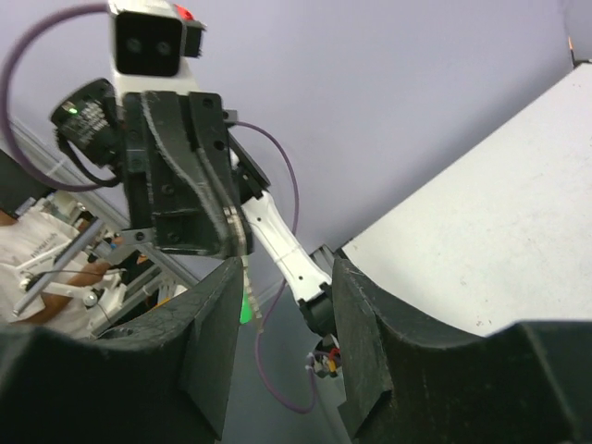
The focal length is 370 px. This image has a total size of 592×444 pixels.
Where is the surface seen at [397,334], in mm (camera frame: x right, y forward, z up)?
(21, 72, -23)

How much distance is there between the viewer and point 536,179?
0.679 meters

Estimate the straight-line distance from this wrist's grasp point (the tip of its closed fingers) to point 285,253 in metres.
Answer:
0.456

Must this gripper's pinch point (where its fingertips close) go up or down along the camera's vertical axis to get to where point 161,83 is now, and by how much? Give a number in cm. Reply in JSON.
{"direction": "up", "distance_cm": 11.2}

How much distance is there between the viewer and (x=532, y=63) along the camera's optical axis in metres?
0.829

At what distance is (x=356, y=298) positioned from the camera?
99 mm

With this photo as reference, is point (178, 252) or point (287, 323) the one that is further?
point (287, 323)

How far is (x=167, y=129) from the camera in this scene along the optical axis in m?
0.216

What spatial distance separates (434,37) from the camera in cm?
75.3

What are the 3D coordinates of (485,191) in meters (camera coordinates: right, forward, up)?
(0.389, 0.736, 0.059)

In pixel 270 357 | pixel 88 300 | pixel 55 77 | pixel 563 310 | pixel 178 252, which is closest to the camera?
pixel 178 252

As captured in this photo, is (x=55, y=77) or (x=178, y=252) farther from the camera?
(x=55, y=77)

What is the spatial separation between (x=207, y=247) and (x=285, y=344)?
63.5cm

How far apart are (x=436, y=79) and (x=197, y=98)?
71.7cm

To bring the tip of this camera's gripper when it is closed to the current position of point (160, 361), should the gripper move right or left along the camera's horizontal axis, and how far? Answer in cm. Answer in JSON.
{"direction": "left", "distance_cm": 1.8}

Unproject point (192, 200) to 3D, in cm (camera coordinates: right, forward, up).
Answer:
(-5.9, 21.3, 1.2)

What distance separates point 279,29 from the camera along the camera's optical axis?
2.240 feet

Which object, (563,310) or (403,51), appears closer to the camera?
(563,310)

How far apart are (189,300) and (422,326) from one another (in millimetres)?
59

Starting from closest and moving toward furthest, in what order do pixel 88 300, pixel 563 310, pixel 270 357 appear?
pixel 563 310
pixel 270 357
pixel 88 300

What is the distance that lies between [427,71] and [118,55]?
0.721m

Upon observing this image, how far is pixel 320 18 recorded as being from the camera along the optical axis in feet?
2.262

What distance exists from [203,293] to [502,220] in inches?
27.38

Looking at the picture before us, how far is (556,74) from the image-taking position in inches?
33.68

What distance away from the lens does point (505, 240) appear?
2.079 feet

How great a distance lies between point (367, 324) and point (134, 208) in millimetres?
200

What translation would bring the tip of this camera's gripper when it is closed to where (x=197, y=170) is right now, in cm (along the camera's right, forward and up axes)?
(-5.1, 5.5, 4.7)
